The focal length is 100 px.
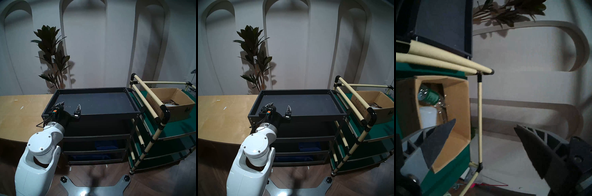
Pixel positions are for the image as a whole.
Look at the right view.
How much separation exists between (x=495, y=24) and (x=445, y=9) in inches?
58.88

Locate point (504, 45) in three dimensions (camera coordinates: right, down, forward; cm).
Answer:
(21.8, -100.0, 179.4)

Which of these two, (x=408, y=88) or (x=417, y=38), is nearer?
(x=408, y=88)

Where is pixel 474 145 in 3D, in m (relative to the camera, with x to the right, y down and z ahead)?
(-0.510, 1.307, 2.512)

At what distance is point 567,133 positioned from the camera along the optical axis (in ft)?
5.82

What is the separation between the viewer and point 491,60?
75.71 inches

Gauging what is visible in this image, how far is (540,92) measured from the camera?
159.6cm

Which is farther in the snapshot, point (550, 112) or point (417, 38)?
point (550, 112)

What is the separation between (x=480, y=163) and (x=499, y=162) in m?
1.88

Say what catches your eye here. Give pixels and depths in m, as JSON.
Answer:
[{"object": "white container", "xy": [428, 116], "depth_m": 0.322}, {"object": "bottle", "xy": [428, 95], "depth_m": 0.327}]

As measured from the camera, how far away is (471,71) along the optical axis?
52.0cm

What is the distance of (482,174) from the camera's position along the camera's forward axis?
262.5cm

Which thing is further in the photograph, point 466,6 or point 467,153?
point 467,153

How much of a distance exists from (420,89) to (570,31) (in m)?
2.26

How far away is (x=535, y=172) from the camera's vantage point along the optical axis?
194.0 centimetres

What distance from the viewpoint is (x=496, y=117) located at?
2159 millimetres

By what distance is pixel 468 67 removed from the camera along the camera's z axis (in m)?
0.35

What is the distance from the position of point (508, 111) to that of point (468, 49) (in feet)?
5.48
